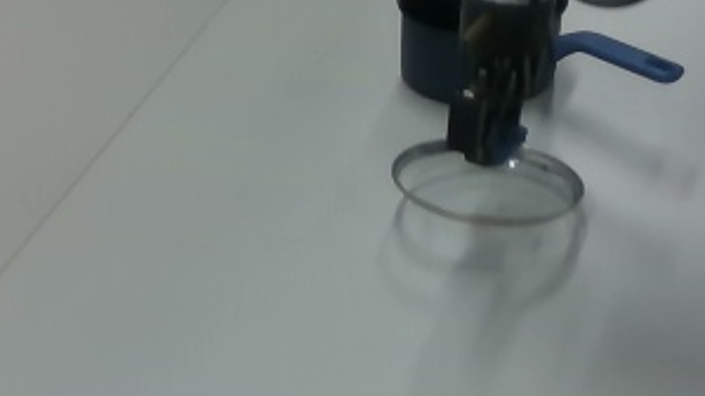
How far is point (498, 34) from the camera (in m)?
1.150
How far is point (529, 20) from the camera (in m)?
1.141
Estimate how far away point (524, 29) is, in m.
1.146
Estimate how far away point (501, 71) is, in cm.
118.4
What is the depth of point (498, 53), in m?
1.161
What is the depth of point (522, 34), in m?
1.149
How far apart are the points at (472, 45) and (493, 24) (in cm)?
3.1
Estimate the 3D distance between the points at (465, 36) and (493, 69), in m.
0.036
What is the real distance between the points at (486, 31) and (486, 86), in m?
0.048
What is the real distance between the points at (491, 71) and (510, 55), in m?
0.021
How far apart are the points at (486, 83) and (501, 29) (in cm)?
5.0
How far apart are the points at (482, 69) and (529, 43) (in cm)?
4.4
